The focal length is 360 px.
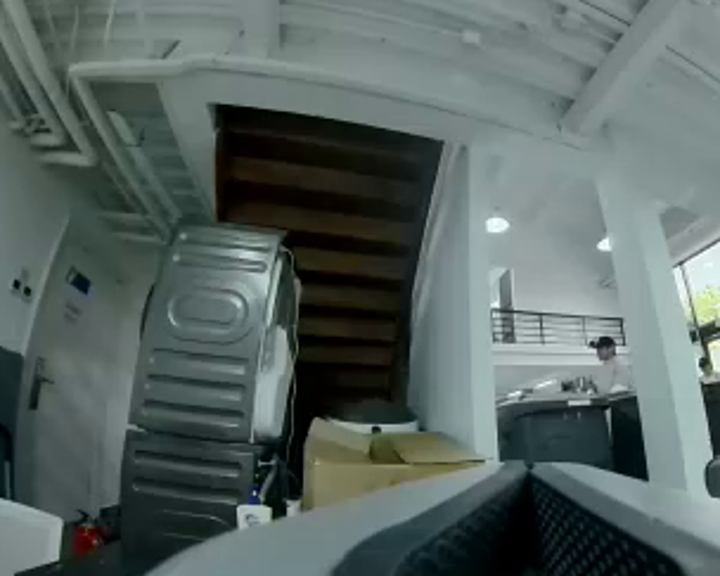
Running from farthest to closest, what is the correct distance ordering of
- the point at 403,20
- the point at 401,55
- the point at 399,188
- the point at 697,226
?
the point at 697,226 > the point at 399,188 > the point at 401,55 > the point at 403,20

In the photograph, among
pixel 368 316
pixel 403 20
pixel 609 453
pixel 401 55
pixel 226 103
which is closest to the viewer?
pixel 609 453

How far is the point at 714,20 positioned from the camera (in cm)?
87.8

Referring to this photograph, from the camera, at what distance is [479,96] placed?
1.629m

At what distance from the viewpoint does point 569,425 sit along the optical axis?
1341mm

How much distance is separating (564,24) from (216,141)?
6.179 ft

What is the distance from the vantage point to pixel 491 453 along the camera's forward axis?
1223 mm

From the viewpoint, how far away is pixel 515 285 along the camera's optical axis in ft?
19.528

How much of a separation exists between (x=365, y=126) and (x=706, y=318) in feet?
23.036

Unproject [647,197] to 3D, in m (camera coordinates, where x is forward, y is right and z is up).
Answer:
(1.486, 1.516, 0.531)

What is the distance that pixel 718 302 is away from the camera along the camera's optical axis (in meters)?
4.296

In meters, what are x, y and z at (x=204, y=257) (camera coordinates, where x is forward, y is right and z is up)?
(1.543, -0.632, 0.121)

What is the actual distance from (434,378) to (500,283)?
16.382 feet

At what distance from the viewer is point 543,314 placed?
223.74 inches

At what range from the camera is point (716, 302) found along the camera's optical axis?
171.11 inches

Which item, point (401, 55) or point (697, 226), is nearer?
point (401, 55)

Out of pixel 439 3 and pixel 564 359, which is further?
pixel 564 359

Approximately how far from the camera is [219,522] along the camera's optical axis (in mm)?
1200

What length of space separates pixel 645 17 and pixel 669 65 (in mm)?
359

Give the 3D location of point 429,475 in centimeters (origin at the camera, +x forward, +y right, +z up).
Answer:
(99.3, 17.3, -55.7)

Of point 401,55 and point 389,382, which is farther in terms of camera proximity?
point 389,382

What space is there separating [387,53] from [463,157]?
0.680 metres

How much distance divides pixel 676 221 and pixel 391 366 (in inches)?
217.79
